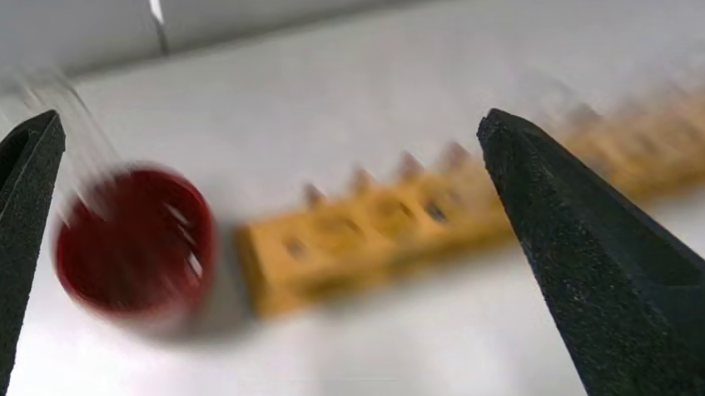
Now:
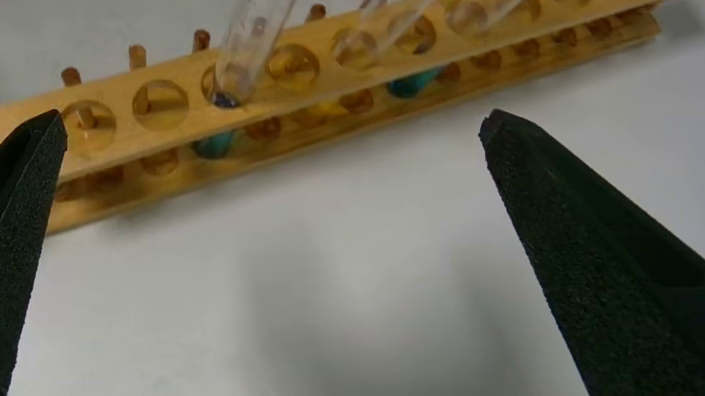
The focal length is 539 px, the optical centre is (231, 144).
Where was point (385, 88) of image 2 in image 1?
hidden
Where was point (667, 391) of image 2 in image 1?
on the gripper
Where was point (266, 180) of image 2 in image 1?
[450, 279]
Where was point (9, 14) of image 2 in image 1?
[229, 136]
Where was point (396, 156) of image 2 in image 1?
hidden
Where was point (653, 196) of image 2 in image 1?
out of view
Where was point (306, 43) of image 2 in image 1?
hidden
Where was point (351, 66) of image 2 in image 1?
hidden
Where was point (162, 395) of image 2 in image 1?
out of view
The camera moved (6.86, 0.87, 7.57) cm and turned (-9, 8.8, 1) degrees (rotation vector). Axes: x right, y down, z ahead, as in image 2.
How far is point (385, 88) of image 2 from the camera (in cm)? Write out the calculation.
Match in image 1: hidden, so can't triangulate
Depth by eye ≈ 31.0 cm
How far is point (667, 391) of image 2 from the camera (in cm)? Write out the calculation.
Match in image 1: it moves with the camera, so can't triangulate
Depth by eye ≈ 6.9 cm
